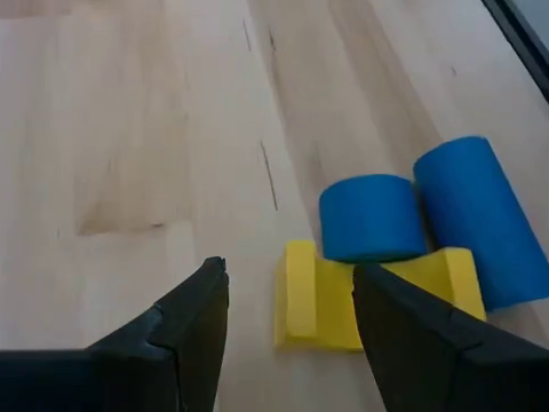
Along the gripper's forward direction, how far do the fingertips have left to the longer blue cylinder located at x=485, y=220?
2 centimetres
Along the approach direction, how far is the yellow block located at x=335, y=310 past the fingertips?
1 centimetre
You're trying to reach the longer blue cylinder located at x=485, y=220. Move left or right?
Right
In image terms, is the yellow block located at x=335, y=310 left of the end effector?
No
